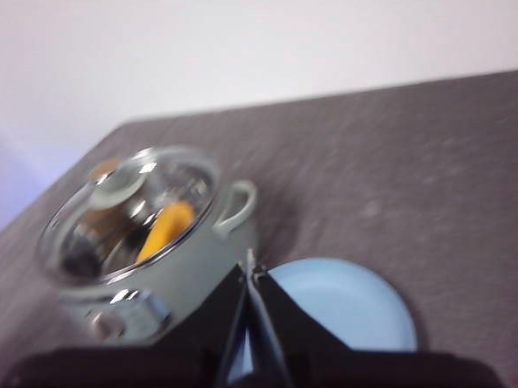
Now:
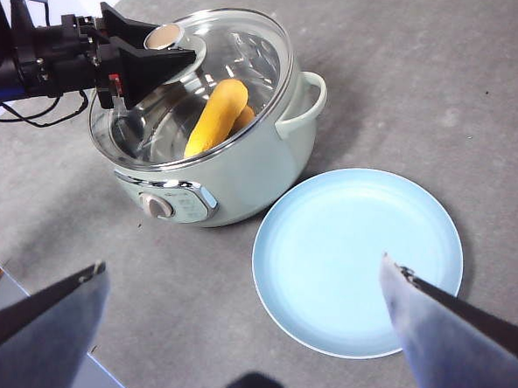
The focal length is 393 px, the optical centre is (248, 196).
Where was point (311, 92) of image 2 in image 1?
[244, 200]
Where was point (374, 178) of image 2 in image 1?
[317, 268]
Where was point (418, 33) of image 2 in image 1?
[332, 151]
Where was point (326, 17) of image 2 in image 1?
[256, 150]
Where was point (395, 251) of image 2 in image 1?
[350, 332]
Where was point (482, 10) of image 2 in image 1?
[378, 128]
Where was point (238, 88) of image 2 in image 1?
[183, 209]
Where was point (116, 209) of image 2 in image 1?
hidden
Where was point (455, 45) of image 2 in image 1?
[362, 155]
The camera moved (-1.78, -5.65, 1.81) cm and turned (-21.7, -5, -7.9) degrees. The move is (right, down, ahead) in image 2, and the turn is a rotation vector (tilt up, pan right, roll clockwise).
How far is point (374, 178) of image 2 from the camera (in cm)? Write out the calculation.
In image 1: (317, 268)
Lens distortion: small
Without the rotation = (317, 268) rotated by (21.7, 5, 7.9) degrees = (353, 129)
Disparity in y = 129 - 178 = -49 px
Pixels from centre = 129 - 196 = -67 px
Depth = (focal length * move down - pixels from centre * move ahead) / disparity = (393 * (-5.65) - (-67) * 1.81) / (-49) = (-2220.45 - (-121.27)) / (-49) = -2099.18 / (-49) = 42.8 cm
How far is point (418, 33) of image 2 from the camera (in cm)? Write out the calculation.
In image 1: (332, 151)
Lens distortion: small
Without the rotation = (332, 151) rotated by (21.7, 5, 7.9) degrees = (399, -1)
Disparity in y = -1 - 33 = -34 px
Pixels from centre = -1 - 196 = -197 px
Depth = (focal length * move down - pixels from centre * move ahead) / disparity = (393 * (-5.65) - (-197) * 1.81) / (-34) = (-2220.45 - (-356.57)) / (-34) = -1863.88 / (-34) = 54.8 cm
